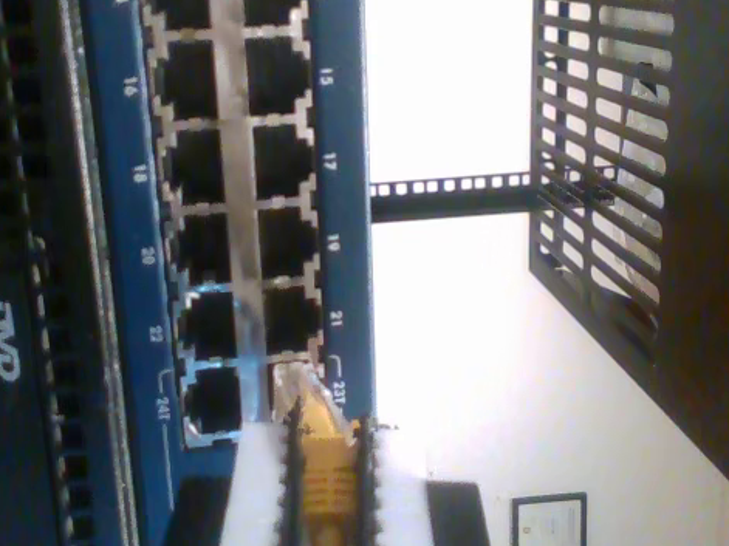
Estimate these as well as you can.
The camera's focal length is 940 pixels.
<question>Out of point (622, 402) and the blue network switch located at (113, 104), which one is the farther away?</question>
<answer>point (622, 402)</answer>
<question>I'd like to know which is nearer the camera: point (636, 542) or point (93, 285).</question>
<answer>point (93, 285)</answer>
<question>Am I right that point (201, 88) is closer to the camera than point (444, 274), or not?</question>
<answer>yes</answer>
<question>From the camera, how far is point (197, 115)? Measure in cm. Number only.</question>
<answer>14.9</answer>
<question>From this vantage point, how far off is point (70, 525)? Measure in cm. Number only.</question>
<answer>15.7</answer>
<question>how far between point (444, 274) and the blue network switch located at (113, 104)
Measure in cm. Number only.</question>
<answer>266.7</answer>
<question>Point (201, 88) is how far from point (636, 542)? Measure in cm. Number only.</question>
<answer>329.6</answer>
